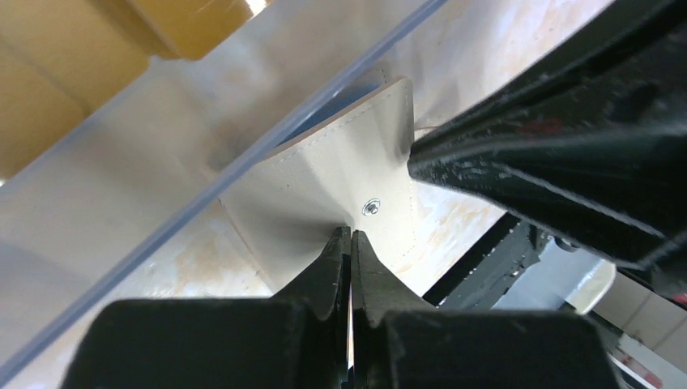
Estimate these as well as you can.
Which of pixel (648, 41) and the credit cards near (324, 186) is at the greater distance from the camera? The credit cards near (324, 186).
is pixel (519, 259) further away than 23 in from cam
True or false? False.
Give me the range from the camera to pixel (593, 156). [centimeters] Around 9.3 cm.
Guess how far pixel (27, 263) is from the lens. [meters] Around 0.095 m.
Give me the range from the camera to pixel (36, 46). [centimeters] Around 6.2 cm.
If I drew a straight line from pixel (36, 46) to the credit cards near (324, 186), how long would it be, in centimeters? Around 8.6 cm.
